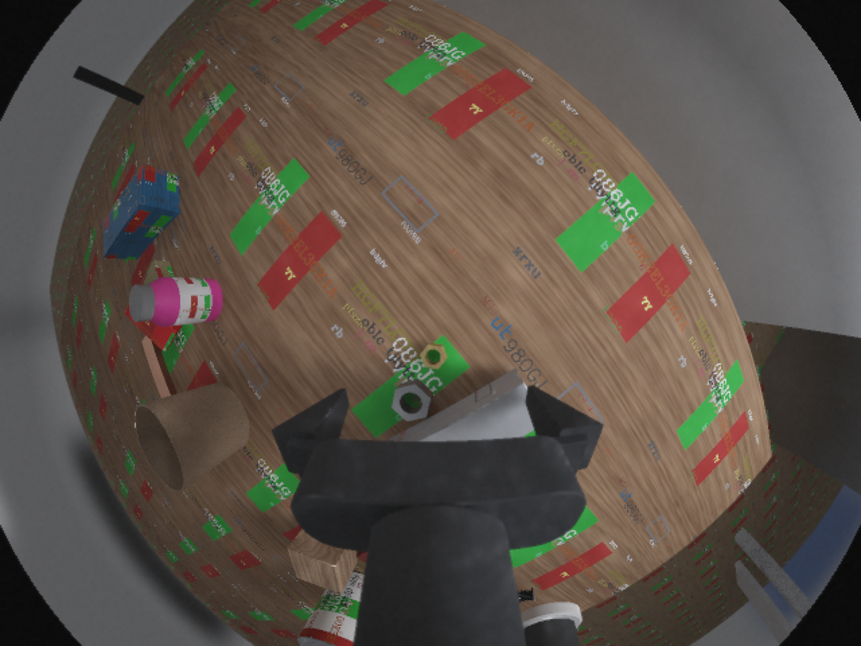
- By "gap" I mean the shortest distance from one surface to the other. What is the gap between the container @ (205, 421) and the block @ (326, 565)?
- 0.10 m
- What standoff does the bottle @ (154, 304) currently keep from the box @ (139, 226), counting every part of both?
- 0.10 m
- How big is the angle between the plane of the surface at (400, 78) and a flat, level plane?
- 0°
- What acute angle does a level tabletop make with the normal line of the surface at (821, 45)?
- 0°
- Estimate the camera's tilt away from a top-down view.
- 10°
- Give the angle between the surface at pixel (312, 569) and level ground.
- 0°
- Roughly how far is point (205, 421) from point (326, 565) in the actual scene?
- 0.16 m
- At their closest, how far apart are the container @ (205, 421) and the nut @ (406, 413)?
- 0.16 m
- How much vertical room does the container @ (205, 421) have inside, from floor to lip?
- 0.09 m
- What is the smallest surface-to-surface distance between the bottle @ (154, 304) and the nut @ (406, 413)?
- 0.19 m
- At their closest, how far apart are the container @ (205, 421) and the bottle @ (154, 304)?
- 0.06 m
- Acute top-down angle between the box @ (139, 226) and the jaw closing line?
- 18°
